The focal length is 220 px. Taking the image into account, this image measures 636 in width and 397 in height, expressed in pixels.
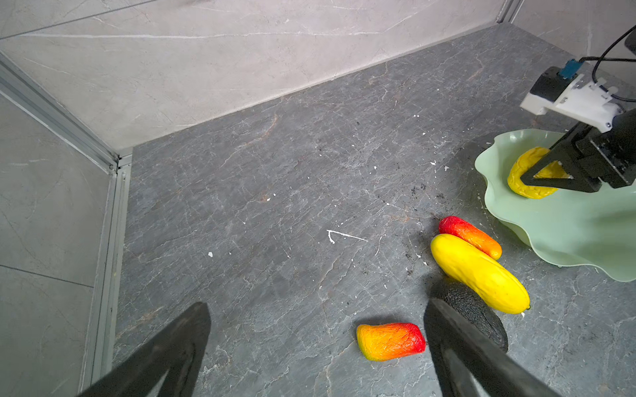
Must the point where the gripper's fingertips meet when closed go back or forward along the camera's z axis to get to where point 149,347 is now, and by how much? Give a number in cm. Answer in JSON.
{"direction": "back", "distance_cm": 2.7}

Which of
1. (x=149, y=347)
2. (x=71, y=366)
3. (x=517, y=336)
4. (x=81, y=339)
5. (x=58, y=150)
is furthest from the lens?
(x=58, y=150)

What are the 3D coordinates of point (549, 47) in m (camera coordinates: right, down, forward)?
(0.624, -0.359, 0.597)

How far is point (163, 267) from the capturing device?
14.80 inches

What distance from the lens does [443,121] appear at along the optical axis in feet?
1.60

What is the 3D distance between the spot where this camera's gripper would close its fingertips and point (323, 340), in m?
0.25

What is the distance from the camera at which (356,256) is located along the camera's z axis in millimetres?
356

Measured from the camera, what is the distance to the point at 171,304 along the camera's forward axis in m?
0.34

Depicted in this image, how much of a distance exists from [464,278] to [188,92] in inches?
24.82

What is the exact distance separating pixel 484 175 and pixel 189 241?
52.2 centimetres

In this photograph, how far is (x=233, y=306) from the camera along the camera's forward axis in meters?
0.34

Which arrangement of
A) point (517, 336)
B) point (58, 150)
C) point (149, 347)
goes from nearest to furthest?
point (149, 347), point (517, 336), point (58, 150)

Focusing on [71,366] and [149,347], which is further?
[71,366]

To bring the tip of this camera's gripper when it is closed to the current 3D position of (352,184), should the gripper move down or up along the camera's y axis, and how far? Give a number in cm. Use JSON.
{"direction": "up", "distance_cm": 6.0}

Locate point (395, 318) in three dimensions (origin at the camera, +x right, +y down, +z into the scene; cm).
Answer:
(10.8, 16.8, 31.0)

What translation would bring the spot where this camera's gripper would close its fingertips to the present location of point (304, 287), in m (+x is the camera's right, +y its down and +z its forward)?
(-0.019, 0.089, 0.245)

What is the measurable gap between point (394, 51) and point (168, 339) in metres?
0.75

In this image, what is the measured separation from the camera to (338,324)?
312mm

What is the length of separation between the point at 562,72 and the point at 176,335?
1.475 feet

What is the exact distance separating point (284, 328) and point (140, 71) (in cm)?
54.0

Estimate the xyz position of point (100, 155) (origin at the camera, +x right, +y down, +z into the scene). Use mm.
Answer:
(-503, -73, 514)

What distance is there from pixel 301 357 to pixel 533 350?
29.3cm

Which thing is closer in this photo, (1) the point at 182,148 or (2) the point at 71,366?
(2) the point at 71,366

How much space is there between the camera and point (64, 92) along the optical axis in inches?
17.25

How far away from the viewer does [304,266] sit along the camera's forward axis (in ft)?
1.17

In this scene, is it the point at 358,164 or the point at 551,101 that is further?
the point at 358,164

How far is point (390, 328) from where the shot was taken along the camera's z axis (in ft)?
0.92
